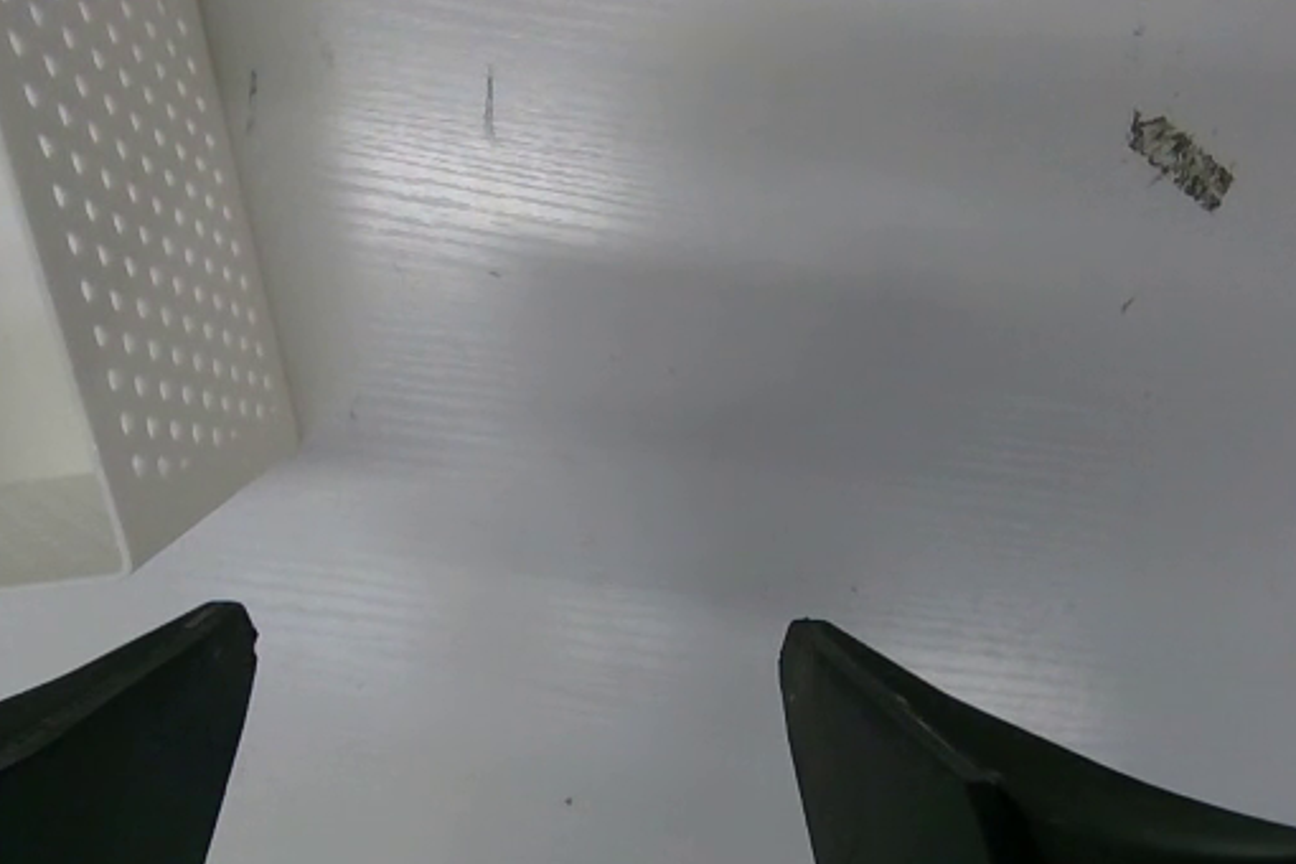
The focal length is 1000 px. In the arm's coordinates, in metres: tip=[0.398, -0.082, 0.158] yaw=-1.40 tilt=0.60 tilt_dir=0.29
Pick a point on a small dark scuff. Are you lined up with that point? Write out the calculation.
Small dark scuff: pixel (1157, 141)
Going straight down, the gripper lands at: (573, 435)
Offset right in the image ≈ 0.146 m
Offset up in the image ≈ 0.079 m
Image right, in the arm's axes = (cos(yaw), sin(yaw)) = (cos(-1.40), sin(-1.40)) = (0.170, -0.985)
Image up, in the arm's axes = (-sin(yaw), cos(yaw)) = (0.985, 0.170)
Move = offset right × image right + offset up × image up = 0.146 × (0.170, -0.985) + 0.079 × (0.985, 0.170) = (0.103, -0.130) m
Target = tip + move = (0.398, -0.082) + (0.103, -0.130) = (0.501, -0.212) m
Length of the move = √(0.103² + (-0.130)²) = 0.166 m
Lined up (within 0.02 m)? 0.166 ≥ 0.02, so no
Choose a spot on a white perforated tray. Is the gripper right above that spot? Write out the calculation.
White perforated tray: pixel (11, 377)
Going straight down, the gripper lands at: (573, 435)
Offset right in the image ≈ -0.168 m
Offset up in the image ≈ 0.014 m
Image right, in the arm's axes = (cos(yaw), sin(yaw)) = (cos(-1.40), sin(-1.40)) = (0.170, -0.985)
Image up, in the arm's axes = (-sin(yaw), cos(yaw)) = (0.985, 0.170)
Move = offset right × image right + offset up × image up = -0.168 × (0.170, -0.985) + 0.014 × (0.985, 0.170) = (-0.015, 0.168) m
Target = tip + move = (0.398, -0.082) + (-0.015, 0.168) = (0.383, 0.086) m
Length of the move = √((-0.015)² + 0.168²) = 0.169 m
Lined up (within 0.02 m)? 0.169 ≥ 0.02, so no
